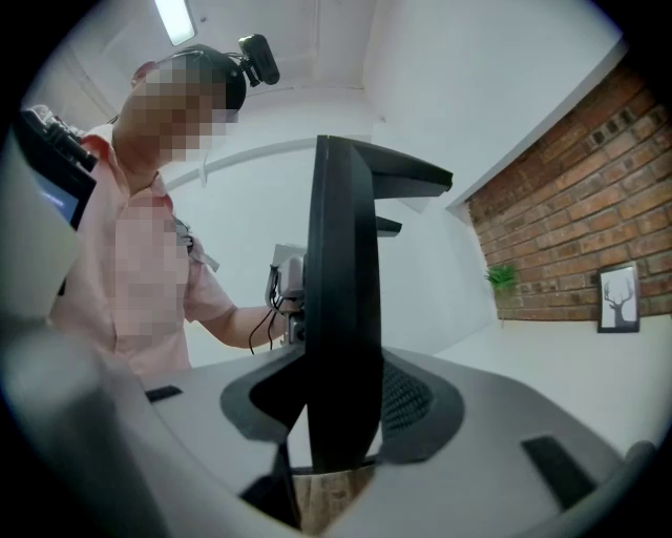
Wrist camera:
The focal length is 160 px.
Is the point at column 350, row 231 less than 0.042 metres out from the lens? Reply YES or NO.
NO

Estimate how far the point at column 410, row 130 lies from the point at column 350, row 231 in the physical scene. (Unit: metres) Just the number.
1.177

Now find how far the point at column 438, row 151 is from the point at column 227, row 282. (Unit: metres) Just the number.
1.330

Out of the point at column 227, row 282 and the point at column 246, row 162, which is closer in?
point at column 227, row 282

distance camera the point at column 396, row 330
(Unit: metres) Just the number.
0.716

What's the camera depth reading for the point at column 438, row 151 (metres)? Just the number.
0.643

Give the depth of the point at column 456, row 278 relative to the camera. (Unit: metres) Just the number.
0.680

